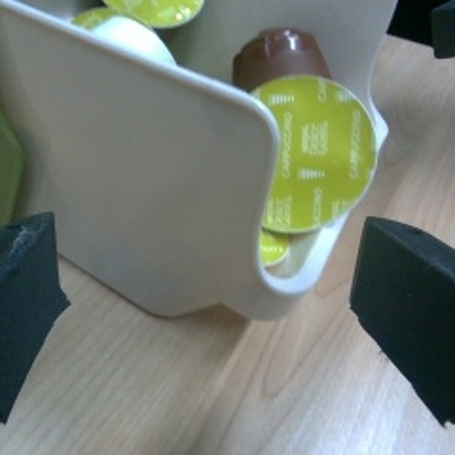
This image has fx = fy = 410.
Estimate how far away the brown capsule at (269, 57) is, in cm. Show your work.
Actual span ≈ 3.7 cm
Opposite edges: (234, 63), (319, 49)
Apparent span = √((319 - 234)² + (63 - 49)²) = 86 px
Distance from the camera = focal length × actual span / apparent span = 410 × 3.7 / 86 = 17.6 cm
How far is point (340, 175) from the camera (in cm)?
13.9
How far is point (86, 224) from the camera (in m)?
0.160
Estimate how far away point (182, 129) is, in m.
0.103
